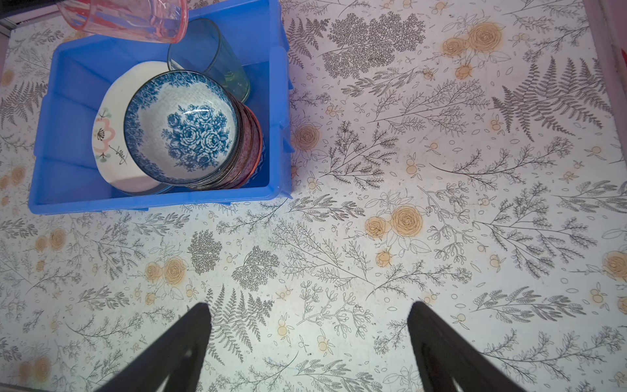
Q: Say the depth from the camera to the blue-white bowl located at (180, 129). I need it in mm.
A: about 273 mm
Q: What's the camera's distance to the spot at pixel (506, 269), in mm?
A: about 263 mm
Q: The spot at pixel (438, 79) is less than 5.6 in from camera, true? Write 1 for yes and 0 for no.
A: 0
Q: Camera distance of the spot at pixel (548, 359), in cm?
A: about 24.3 cm
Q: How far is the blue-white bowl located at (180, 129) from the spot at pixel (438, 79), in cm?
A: about 35.4 cm
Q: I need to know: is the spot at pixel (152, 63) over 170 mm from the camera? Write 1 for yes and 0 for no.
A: 1
